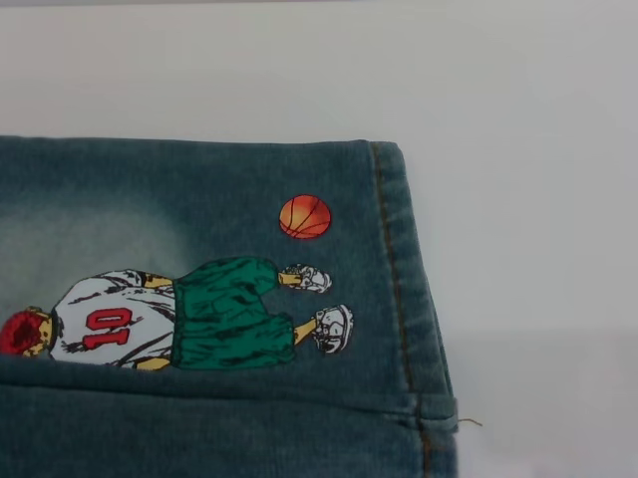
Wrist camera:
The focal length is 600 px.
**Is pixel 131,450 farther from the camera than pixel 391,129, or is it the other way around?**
Pixel 391,129

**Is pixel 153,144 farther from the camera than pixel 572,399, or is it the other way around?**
Pixel 153,144

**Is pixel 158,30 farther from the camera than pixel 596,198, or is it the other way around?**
Pixel 158,30

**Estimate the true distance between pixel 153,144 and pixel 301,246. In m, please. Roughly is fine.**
0.11 metres

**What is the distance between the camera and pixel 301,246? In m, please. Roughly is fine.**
0.31 metres

